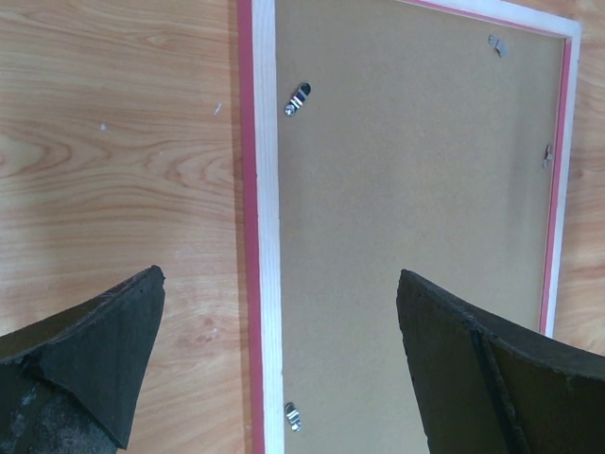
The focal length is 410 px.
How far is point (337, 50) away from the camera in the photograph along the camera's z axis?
0.899ft

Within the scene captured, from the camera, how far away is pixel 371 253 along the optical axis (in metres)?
0.306

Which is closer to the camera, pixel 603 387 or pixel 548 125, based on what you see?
pixel 603 387

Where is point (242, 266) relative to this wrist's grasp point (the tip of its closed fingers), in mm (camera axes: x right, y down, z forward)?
(-30, 6, 110)

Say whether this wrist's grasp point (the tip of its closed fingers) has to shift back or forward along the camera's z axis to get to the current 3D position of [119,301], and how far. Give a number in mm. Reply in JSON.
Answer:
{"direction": "back", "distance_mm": 42}

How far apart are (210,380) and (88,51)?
0.201m

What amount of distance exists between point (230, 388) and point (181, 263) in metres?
0.092

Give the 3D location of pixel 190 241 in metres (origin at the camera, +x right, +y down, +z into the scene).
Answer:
(-0.066, 0.009, 0.239)

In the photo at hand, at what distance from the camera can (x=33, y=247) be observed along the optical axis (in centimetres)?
19.6

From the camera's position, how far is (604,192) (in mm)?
495

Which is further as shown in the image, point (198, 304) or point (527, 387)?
point (198, 304)

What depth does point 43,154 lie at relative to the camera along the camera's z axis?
19.4 centimetres

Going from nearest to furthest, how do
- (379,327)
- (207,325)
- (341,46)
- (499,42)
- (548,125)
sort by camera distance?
(207,325)
(341,46)
(379,327)
(499,42)
(548,125)

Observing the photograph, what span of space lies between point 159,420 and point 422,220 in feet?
0.770

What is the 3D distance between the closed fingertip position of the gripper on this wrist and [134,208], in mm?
113

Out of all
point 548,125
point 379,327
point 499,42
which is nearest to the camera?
point 379,327

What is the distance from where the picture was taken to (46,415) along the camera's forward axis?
0.073 metres

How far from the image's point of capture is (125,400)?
0.111 meters

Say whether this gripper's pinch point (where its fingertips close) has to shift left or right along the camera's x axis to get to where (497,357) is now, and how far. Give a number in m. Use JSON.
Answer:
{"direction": "right", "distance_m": 0.048}

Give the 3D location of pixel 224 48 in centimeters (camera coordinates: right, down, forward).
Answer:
(-4.6, -10.4, 23.5)

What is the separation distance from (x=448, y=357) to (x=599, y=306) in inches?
21.42

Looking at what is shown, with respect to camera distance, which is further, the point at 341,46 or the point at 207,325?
the point at 341,46

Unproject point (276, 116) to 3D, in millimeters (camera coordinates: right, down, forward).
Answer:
(-16, -65, 241)

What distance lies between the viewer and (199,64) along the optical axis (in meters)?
0.229

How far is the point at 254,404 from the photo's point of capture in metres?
0.271

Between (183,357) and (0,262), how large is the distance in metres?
0.112

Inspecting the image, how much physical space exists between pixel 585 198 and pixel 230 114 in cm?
43.0
